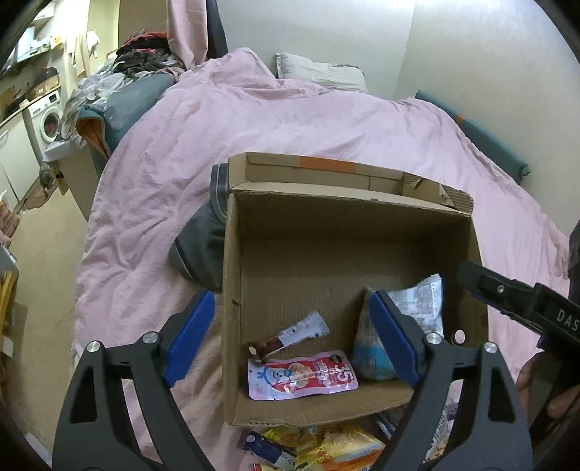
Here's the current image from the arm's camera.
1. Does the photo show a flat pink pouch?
Yep.
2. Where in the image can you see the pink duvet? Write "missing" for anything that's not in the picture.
column 290, row 120
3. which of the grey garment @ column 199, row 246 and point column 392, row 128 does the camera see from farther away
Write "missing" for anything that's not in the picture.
Point column 392, row 128.
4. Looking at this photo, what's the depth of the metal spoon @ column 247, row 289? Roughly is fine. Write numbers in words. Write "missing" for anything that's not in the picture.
missing
